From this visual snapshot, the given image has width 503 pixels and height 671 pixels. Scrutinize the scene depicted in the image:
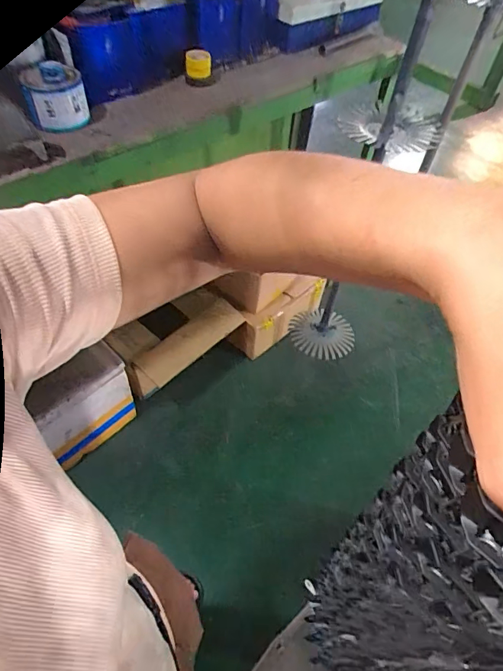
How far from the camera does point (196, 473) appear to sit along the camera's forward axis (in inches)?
56.17

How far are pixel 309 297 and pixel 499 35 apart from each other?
90.7 centimetres

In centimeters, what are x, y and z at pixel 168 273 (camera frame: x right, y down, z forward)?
(-4.9, -3.7, 25.9)

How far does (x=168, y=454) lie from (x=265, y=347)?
21.07 inches

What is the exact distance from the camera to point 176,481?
139.4 cm

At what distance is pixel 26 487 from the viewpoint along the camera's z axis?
0.732ft

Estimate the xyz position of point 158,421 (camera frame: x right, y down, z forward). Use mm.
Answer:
(-323, 301, 1516)

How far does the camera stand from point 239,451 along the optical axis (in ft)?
4.959

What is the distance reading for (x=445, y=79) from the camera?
1.121m

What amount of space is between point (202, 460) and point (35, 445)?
1.284 metres

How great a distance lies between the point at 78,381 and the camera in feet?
4.050

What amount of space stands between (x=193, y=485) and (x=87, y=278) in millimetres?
1268

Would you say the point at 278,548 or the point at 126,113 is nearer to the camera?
the point at 126,113

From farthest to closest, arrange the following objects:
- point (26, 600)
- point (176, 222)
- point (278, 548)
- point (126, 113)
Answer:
point (278, 548)
point (126, 113)
point (176, 222)
point (26, 600)

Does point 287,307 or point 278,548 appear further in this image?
point 287,307

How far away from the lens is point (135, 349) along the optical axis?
1.375 metres

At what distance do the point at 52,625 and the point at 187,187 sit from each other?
9.67 inches

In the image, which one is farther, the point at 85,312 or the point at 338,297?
the point at 338,297

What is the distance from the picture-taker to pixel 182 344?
1392 millimetres

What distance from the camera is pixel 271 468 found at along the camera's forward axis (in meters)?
1.454

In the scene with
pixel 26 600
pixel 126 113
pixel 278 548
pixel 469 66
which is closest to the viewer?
pixel 26 600

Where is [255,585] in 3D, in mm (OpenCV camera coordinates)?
(12, 690, 1197)
